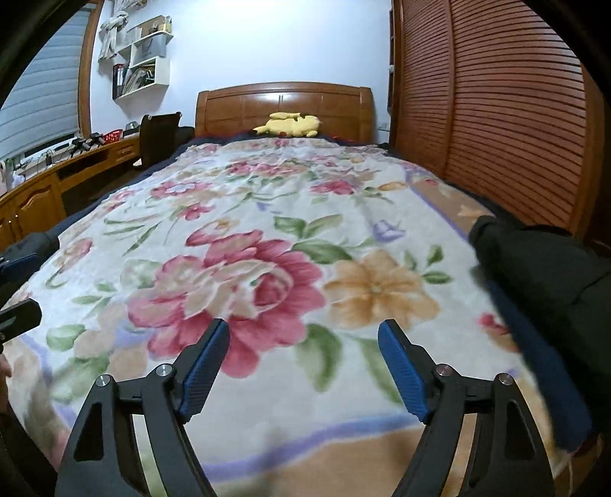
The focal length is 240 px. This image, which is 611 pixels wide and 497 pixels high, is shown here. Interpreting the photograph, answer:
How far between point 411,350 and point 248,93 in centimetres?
208.3

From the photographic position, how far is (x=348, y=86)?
154.2cm

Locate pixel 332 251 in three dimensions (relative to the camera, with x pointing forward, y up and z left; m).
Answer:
(0.284, 0.009, -0.032)

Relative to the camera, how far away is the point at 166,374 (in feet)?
0.20

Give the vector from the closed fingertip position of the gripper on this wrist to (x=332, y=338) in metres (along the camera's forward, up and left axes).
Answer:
(0.053, -0.027, -0.021)

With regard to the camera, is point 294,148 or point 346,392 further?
point 294,148

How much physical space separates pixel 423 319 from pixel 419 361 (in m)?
0.14

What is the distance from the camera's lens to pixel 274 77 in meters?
1.53

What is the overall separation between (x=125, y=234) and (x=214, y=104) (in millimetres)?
1811

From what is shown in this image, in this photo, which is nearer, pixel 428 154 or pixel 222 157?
pixel 428 154

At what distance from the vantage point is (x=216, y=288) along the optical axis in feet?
0.75

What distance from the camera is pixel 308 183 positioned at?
0.52 metres

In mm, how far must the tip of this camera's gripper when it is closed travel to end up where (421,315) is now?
134

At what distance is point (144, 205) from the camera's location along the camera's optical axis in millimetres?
455

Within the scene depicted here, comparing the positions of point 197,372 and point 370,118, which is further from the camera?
point 370,118

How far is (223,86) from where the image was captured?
154.2cm

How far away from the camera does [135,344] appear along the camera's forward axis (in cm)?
15.8

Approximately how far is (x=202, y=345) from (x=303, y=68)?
2.14 m

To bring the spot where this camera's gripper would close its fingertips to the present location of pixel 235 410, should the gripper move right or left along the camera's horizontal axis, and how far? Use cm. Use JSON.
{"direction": "left", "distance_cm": 4.7}

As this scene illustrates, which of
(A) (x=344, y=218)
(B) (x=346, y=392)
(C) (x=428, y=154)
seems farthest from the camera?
(C) (x=428, y=154)

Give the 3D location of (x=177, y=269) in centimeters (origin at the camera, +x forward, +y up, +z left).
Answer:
(25.2, -1.2, 15.2)

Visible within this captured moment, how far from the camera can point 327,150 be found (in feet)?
3.05

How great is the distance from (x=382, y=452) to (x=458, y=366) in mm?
99

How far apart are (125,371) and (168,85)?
2.42 m

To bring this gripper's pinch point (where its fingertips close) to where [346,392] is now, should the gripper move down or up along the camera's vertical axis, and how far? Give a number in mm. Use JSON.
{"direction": "down", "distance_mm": 55}

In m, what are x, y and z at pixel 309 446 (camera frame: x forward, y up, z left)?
(0.108, -0.112, -0.003)

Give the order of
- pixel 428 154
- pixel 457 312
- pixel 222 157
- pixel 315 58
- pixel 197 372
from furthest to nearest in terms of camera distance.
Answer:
pixel 315 58 > pixel 222 157 > pixel 428 154 > pixel 457 312 > pixel 197 372
